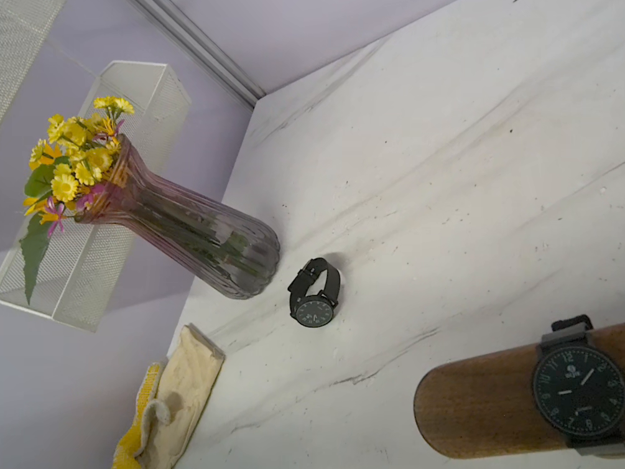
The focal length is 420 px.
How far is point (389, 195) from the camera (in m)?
0.456
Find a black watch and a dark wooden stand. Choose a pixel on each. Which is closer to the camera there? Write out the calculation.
Black watch: pixel (314, 308), depth: about 42.8 cm
Dark wooden stand: pixel (476, 413), depth: about 22.7 cm
Compare the depths: 22.7 < 42.8
Answer: dark wooden stand
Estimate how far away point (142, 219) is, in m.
0.444
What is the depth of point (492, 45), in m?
0.438
